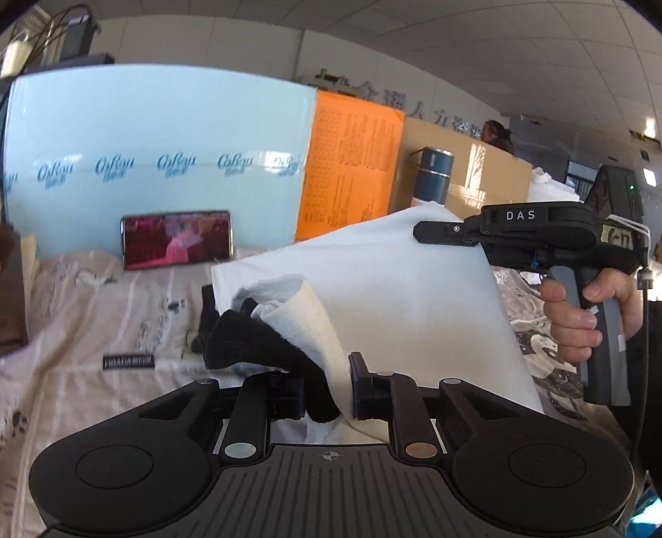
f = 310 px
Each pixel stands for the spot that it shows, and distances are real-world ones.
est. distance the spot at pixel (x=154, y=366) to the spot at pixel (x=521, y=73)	453.1 centimetres
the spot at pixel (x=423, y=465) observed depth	5.6 centimetres
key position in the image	not in this picture
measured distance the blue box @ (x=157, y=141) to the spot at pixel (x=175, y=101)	5.7 centimetres
